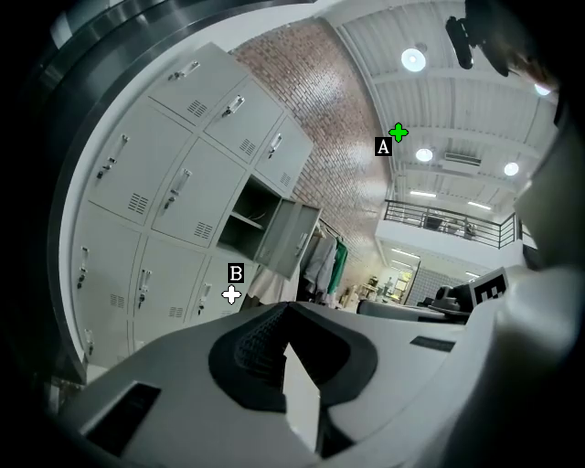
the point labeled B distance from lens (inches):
28.5
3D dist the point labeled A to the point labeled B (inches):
241.0
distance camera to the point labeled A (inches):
133.5
